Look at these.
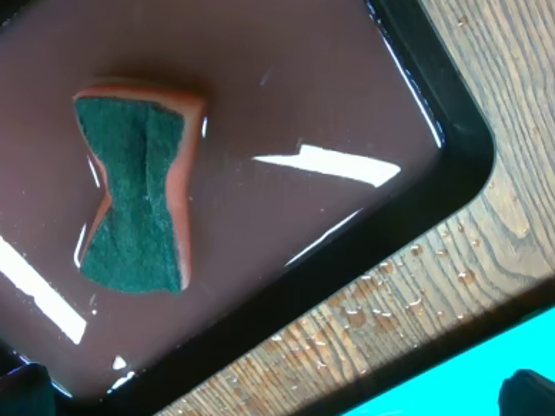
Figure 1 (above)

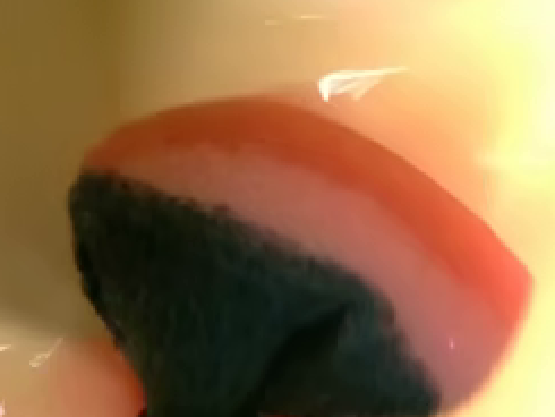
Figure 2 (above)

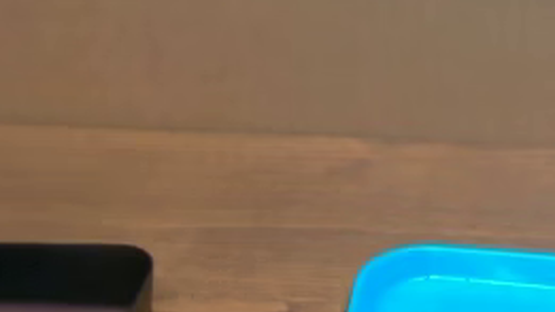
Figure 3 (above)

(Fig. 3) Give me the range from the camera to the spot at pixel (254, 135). 639 millimetres
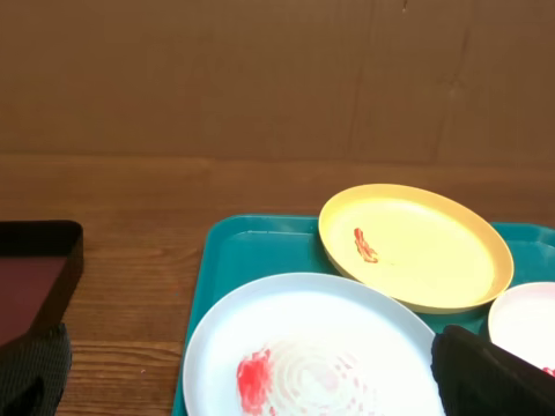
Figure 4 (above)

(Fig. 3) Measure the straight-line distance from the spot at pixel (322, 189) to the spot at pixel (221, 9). 190 millimetres
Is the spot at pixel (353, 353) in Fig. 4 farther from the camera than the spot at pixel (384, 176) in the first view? Yes
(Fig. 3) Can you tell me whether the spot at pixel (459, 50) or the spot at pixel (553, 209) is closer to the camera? The spot at pixel (553, 209)
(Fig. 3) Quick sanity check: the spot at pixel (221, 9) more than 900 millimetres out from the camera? No
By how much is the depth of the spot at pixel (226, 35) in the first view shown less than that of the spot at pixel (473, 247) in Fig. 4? 194 millimetres
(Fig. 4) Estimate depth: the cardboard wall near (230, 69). 560 millimetres
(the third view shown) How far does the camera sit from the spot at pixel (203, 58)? 634 millimetres
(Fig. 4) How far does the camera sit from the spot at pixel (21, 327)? 286 millimetres
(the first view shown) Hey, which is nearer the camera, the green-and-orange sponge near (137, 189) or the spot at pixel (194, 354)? The green-and-orange sponge near (137, 189)
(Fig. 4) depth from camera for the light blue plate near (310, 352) 289 millimetres
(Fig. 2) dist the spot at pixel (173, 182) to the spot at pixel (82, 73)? 18 millimetres
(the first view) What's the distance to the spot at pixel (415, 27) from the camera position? 193 millimetres
